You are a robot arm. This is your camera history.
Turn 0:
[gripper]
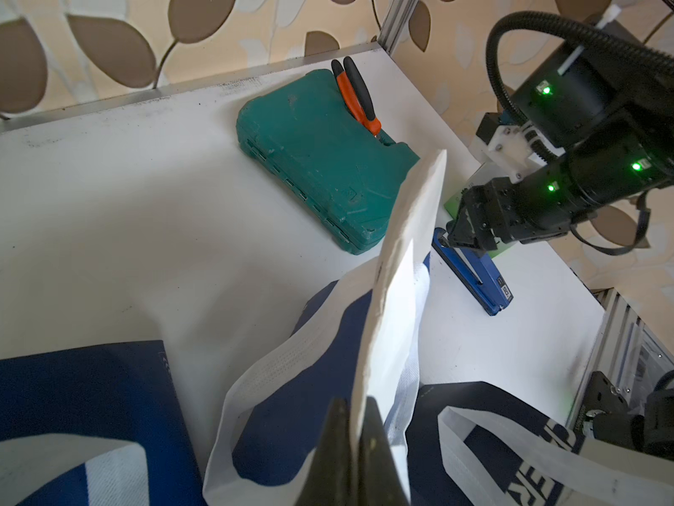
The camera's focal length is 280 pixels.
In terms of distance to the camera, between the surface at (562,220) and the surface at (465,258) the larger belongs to the surface at (465,258).
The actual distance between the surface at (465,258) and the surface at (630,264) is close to 40.0 centimeters.
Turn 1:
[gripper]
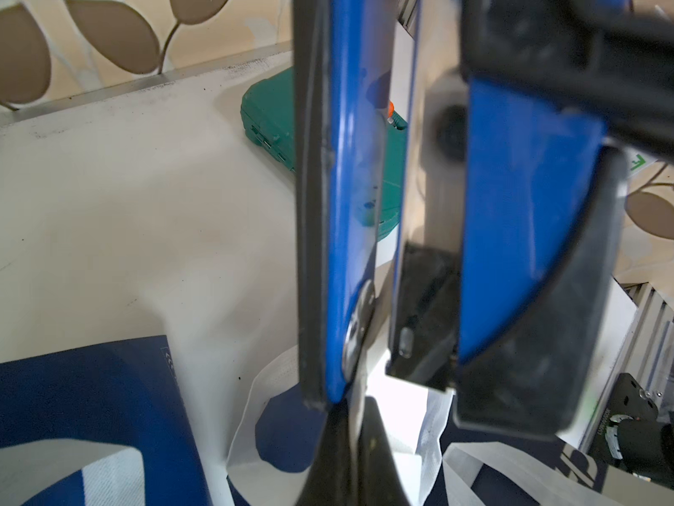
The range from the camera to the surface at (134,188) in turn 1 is 33.1 centimeters.
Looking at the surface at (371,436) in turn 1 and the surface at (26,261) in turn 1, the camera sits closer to the surface at (371,436) in turn 1.
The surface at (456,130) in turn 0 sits 65.9 centimeters from the camera.
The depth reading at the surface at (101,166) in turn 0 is 34.0 centimeters.
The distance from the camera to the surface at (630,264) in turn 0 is 52.6 centimeters.
